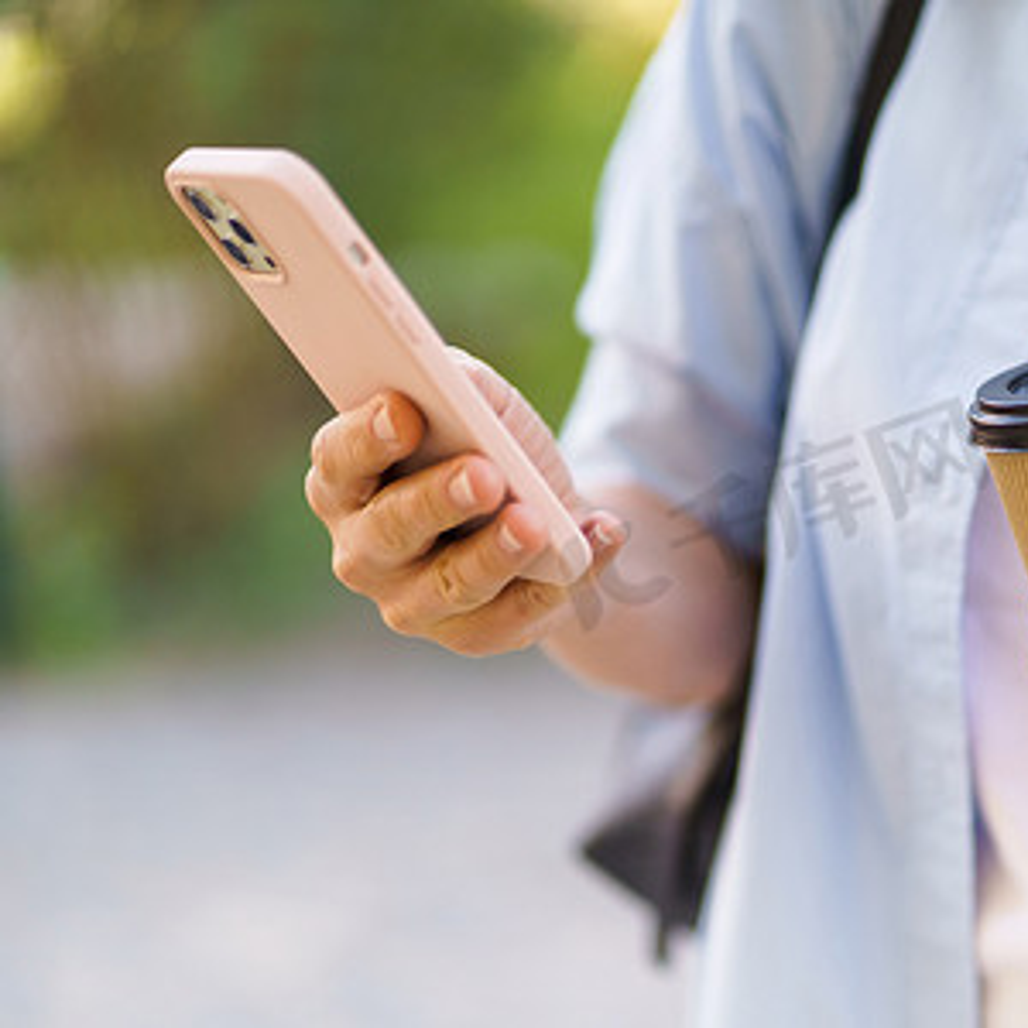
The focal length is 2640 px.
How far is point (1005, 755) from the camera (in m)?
0.900
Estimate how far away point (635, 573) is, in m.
0.976
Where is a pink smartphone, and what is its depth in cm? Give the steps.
Location: (354, 316)
Opposite edges: (193, 149), (587, 567)
Apparent size = √((587 − 193)² + (567 − 149)²) = 574 px
Physical size ≈ 16.3 cm
Distance = focal length × physical size ÷ apparent size = 2640 × 16.3 ÷ 574 = 75.0 cm
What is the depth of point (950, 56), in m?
0.919
